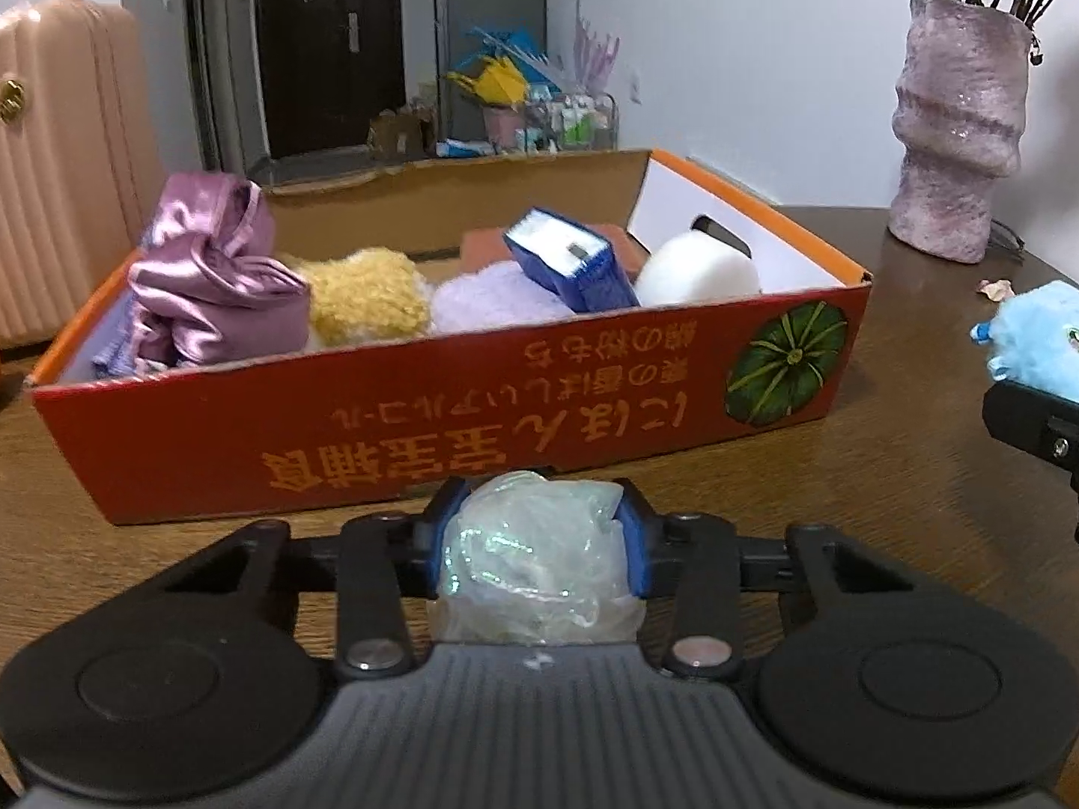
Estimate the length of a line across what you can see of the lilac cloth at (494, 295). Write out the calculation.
Physical size ≈ 5.0 cm
Edges: (432, 303), (547, 290)
Size in pixels = √((547 − 432)² + (303 − 290)²) = 116 px
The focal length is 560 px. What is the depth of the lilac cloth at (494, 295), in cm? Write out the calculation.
Distance from the camera = focal length × physical size / size in pixels = 560 × 5.0 / 116 = 24.1 cm
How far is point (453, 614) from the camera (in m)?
0.101
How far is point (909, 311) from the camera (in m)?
0.325
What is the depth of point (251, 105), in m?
3.589
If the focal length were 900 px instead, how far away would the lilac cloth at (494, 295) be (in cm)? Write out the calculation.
Distance from the camera = focal length × physical size / size in pixels = 900 × 5.0 / 116 = 38.8 cm
